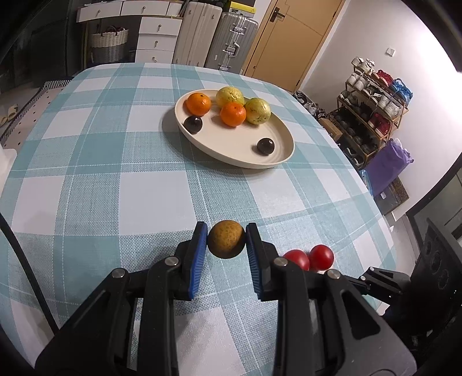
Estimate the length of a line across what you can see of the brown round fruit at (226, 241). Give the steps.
True span ≈ 2.8 cm
Opposite edges: (226, 219), (226, 259)
Span in the image = 259 − 219 = 40 px
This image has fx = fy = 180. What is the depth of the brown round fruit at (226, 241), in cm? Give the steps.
Distance from the camera = focal length × true span / span in the image = 180 × 2.8 / 40 = 12.6 cm
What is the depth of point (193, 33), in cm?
129.1
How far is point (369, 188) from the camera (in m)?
1.03
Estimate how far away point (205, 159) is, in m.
0.26
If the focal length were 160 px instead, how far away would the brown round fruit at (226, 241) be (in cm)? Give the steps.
Distance from the camera = focal length × true span / span in the image = 160 × 2.8 / 40 = 11.2 cm
